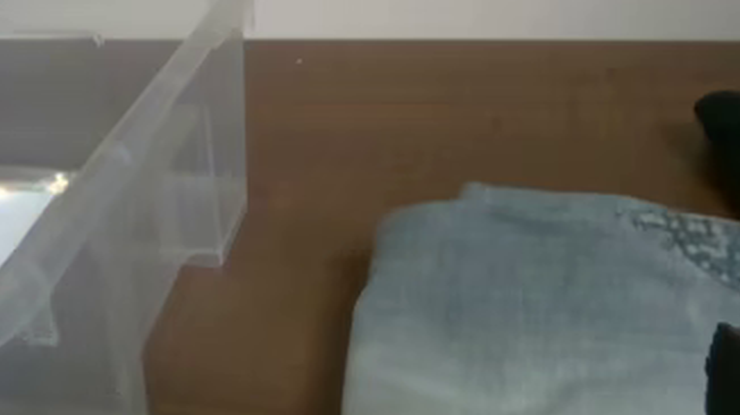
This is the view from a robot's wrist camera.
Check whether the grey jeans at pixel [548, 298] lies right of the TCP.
yep
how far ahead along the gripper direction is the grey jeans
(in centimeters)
The grey jeans are 14.9 cm ahead.
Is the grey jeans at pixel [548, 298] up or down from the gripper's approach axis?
You'd move down.
